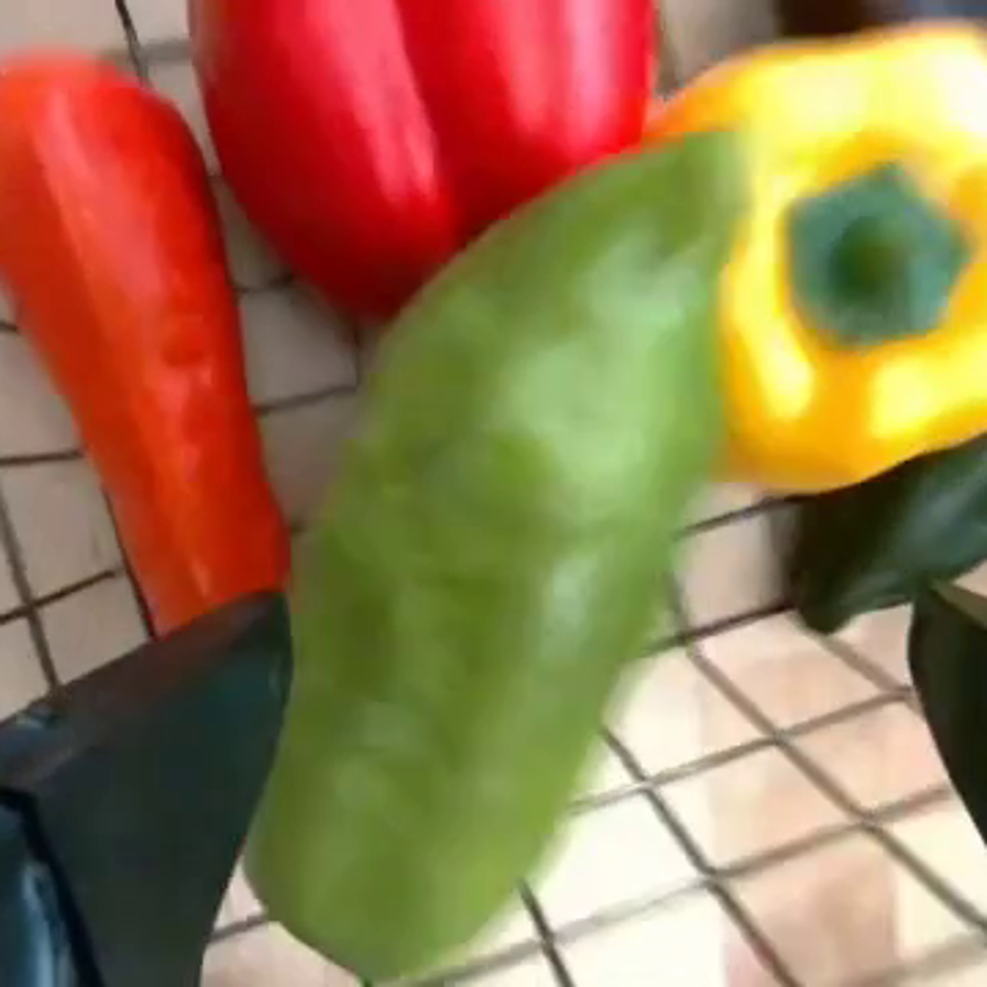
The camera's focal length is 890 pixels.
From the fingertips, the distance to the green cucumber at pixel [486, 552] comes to 19 mm.
